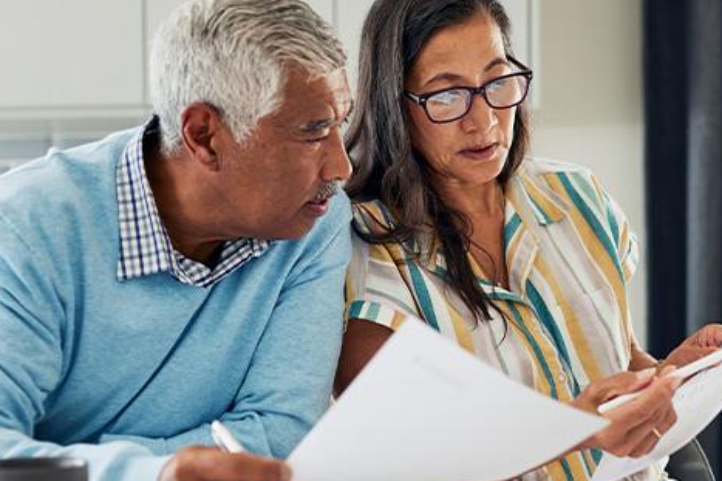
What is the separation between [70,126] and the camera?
126 inches

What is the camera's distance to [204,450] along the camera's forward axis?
3.86 ft

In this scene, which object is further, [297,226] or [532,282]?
[532,282]

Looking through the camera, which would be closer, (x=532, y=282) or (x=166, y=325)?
(x=166, y=325)

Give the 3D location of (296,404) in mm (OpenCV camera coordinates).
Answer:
(-78, 196, 1519)

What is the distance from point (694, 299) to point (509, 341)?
131 centimetres

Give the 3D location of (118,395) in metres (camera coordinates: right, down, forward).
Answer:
(-0.29, 0.18, 1.51)

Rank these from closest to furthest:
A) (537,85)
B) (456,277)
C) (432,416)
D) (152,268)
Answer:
(432,416)
(152,268)
(456,277)
(537,85)

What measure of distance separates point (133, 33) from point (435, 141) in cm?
130

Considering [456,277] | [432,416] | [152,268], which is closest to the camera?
[432,416]

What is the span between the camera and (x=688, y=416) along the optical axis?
1558mm

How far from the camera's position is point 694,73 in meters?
3.09

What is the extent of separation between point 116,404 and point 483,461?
528mm

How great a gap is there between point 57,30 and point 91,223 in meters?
1.63

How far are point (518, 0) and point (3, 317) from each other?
1.81m

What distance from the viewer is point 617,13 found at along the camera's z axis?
328 centimetres

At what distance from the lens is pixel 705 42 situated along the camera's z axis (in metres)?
3.06

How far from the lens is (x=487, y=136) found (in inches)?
74.5

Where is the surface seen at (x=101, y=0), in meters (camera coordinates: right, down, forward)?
(-0.61, -0.56, 3.01)

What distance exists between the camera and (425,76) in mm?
1920

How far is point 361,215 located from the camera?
1.90 m

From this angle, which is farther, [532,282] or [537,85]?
[537,85]

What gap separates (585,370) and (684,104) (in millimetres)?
1431
